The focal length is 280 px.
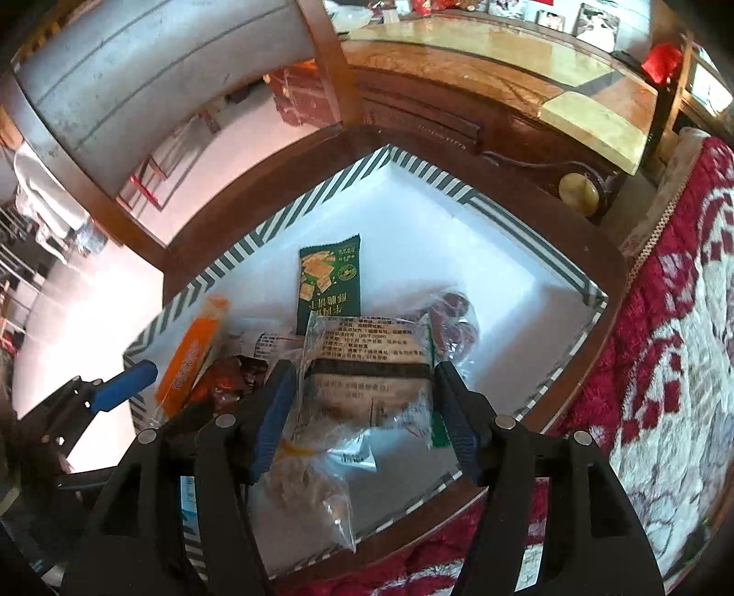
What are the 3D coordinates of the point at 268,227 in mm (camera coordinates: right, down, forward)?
(-79, -61, 222)

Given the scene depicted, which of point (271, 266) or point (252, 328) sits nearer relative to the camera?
point (252, 328)

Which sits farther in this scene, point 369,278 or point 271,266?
point 271,266

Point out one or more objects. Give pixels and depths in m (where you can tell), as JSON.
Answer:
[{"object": "red floral quilt", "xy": [665, 321]}, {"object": "glossy counter", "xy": [551, 78]}, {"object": "green cracker packet", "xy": [330, 280], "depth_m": 0.206}]

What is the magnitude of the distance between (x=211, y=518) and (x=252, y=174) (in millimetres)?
374

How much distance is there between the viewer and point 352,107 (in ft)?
1.01

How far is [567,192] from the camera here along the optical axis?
1.165 ft

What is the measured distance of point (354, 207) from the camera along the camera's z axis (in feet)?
0.81

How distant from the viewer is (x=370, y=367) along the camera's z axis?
0.367ft

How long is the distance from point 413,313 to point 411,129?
1.928 ft

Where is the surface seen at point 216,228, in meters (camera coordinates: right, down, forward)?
(-0.174, -0.085, 0.296)

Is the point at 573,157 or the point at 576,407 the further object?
the point at 573,157

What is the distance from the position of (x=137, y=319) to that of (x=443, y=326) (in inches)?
48.23

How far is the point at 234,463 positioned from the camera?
62 millimetres

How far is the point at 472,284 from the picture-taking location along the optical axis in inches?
7.54

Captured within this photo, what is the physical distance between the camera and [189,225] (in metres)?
0.31

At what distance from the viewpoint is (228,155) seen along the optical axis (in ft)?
4.05

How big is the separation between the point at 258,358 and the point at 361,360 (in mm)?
93
